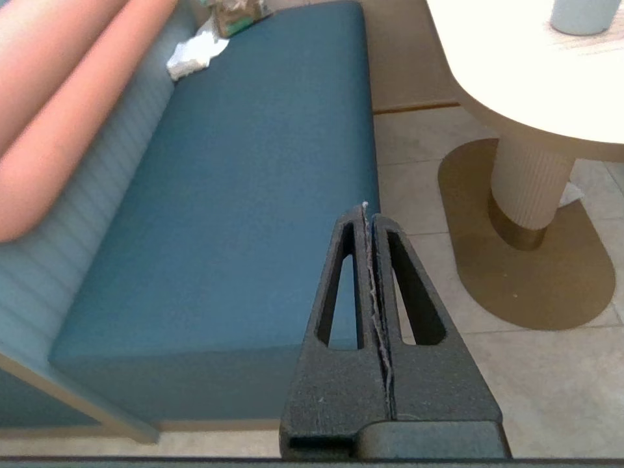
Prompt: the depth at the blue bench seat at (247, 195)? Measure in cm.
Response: 75

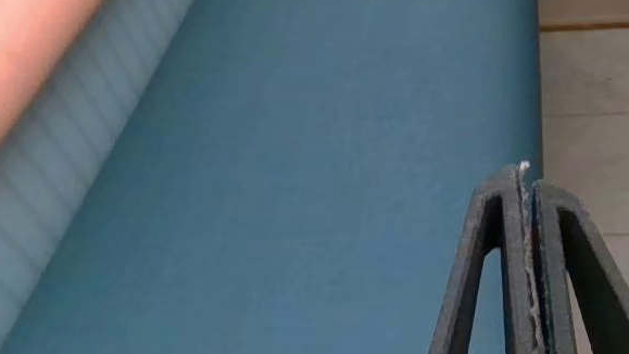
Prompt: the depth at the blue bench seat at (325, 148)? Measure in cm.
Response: 76

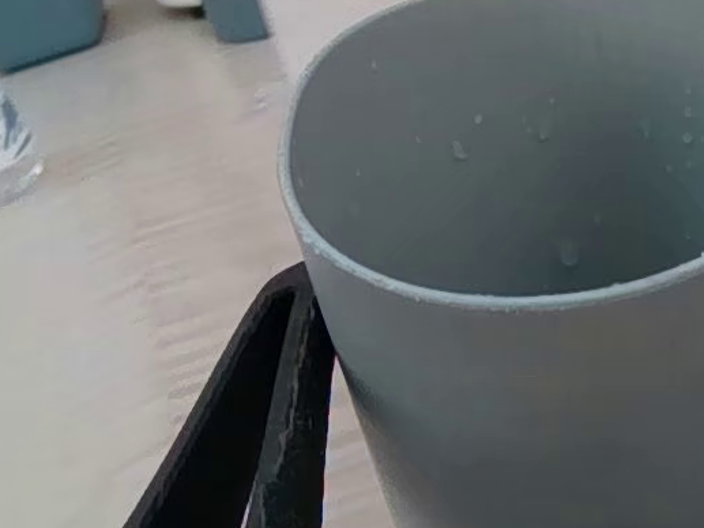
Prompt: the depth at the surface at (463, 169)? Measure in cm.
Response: 14

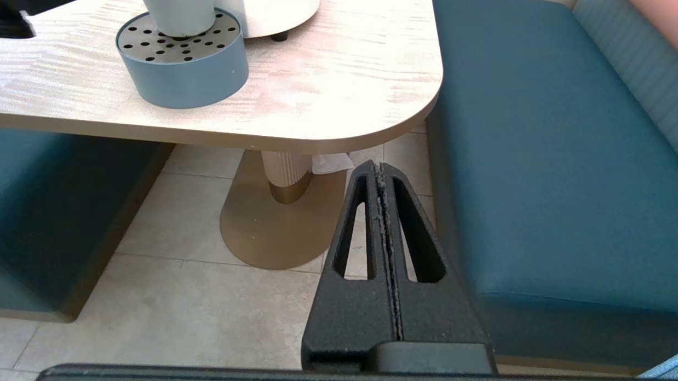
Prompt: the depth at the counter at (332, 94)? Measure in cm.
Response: 37

